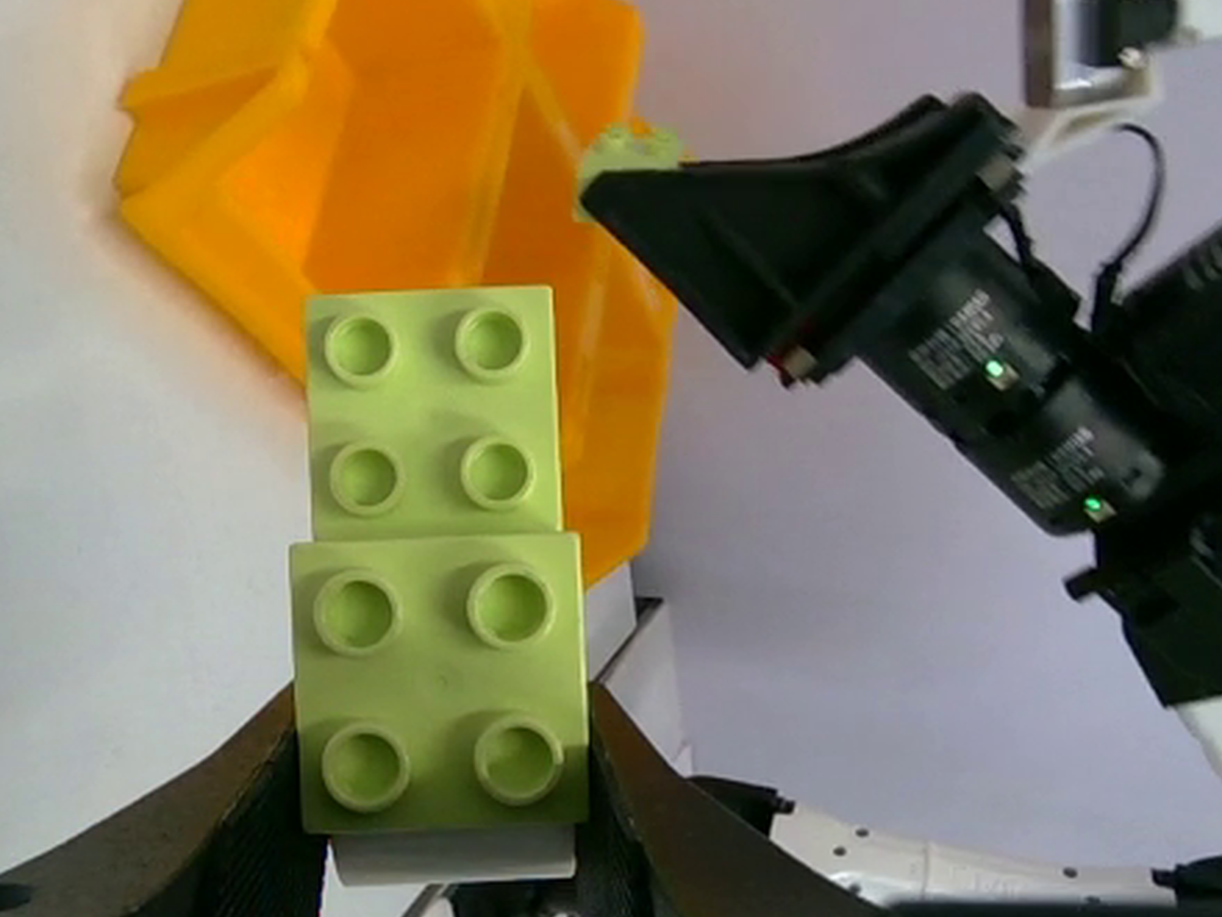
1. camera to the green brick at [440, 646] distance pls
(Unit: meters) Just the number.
0.124
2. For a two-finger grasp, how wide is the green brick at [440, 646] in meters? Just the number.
0.033
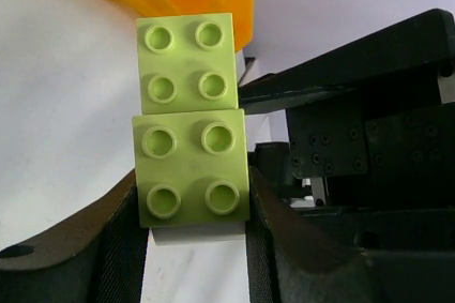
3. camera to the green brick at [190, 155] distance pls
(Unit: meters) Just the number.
0.124
